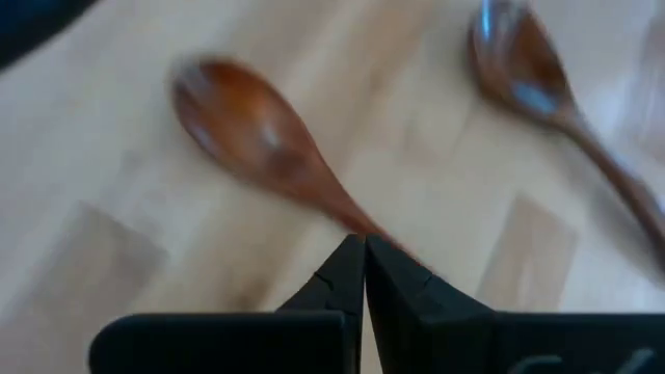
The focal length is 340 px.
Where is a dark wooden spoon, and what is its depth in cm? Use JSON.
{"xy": [521, 76], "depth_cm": 17.2}
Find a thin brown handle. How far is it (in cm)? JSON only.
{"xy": [636, 193], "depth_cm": 18.6}
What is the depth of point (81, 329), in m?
0.13
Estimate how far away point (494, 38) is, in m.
0.17
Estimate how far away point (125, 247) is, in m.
0.14
